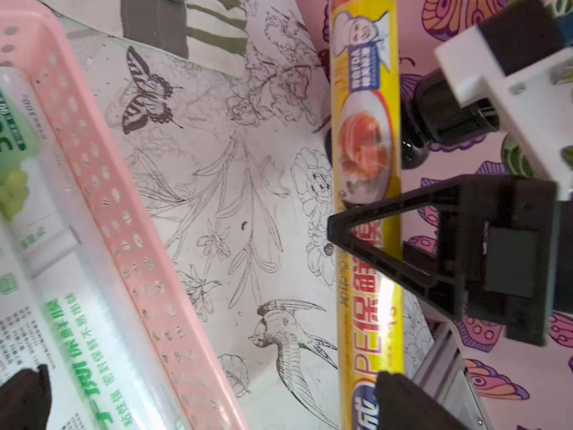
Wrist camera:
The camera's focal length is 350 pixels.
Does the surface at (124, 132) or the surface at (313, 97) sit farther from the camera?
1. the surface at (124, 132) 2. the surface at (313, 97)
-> 2
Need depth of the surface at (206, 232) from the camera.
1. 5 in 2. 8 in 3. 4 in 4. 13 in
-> 4
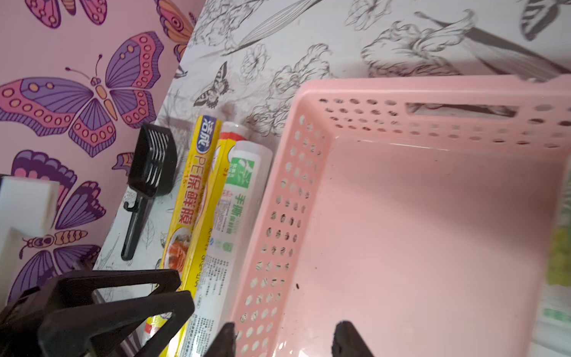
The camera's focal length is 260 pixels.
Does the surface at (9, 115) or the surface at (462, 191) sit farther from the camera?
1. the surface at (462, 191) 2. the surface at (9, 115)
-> 2
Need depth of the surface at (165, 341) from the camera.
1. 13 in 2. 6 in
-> 2
